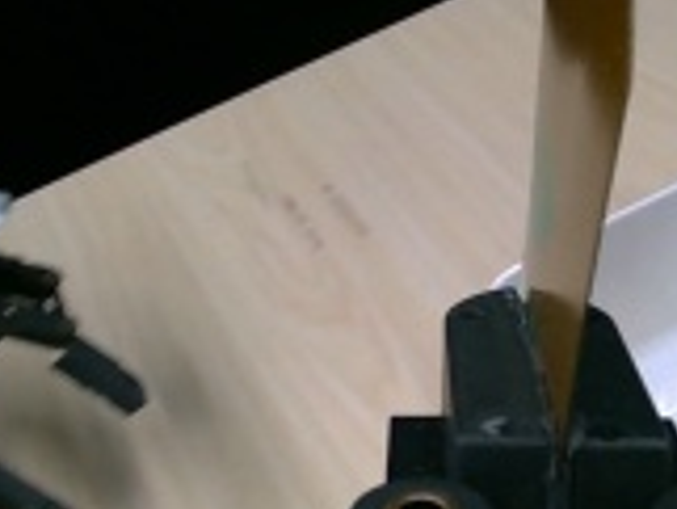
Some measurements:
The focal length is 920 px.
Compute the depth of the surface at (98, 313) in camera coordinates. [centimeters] The camera sees the surface at (98, 313) at a depth of 51.5 centimeters.
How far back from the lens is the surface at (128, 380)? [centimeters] From the viewpoint of this photo, the surface at (128, 380) is 40.5 centimeters away.
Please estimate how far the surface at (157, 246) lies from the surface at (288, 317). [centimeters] As the crow flies, the surface at (157, 246) to the surface at (288, 317) is 10.3 centimeters.
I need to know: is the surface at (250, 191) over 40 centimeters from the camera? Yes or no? Yes.
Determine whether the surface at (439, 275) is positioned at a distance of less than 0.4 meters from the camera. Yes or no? No.
